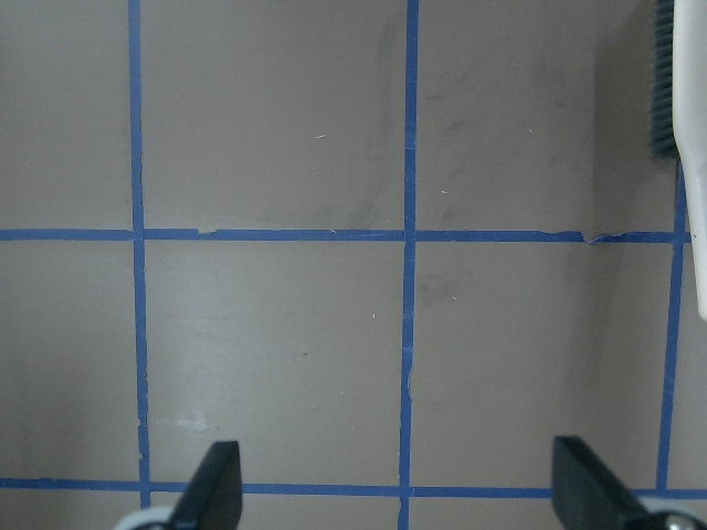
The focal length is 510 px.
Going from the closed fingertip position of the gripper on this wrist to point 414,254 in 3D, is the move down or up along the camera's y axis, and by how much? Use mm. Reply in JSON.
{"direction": "up", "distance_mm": 69}

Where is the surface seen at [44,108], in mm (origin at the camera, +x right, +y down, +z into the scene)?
(-275, -140, 453)

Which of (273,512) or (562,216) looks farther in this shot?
(273,512)

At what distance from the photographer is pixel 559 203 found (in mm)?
449

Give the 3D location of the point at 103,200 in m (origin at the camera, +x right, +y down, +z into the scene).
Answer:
(-0.226, -0.060, 0.459)

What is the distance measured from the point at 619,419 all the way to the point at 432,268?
220 mm

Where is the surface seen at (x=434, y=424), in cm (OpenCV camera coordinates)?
(7.3, 14.5, 47.1)

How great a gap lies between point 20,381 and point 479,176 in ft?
1.517

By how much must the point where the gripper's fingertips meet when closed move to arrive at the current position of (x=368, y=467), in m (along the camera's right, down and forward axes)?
(0.000, 0.129, 0.317)

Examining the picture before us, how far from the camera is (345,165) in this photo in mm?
451

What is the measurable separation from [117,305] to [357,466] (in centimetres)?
26.6

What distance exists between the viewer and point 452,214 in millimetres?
453

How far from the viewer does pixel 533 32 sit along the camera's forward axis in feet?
1.432

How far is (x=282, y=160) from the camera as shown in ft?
1.483

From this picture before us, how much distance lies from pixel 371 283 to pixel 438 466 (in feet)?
0.597

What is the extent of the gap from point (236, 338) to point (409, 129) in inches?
9.54

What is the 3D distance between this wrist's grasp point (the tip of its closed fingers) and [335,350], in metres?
0.309

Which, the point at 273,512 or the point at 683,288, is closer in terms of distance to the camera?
the point at 683,288

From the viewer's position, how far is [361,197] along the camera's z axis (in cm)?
45.4

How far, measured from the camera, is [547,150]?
44.5 cm

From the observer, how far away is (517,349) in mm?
463

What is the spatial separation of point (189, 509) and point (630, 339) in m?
0.449

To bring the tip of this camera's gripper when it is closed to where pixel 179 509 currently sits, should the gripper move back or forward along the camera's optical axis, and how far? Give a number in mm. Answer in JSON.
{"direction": "back", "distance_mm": 50}

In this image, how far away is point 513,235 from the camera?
0.453 metres
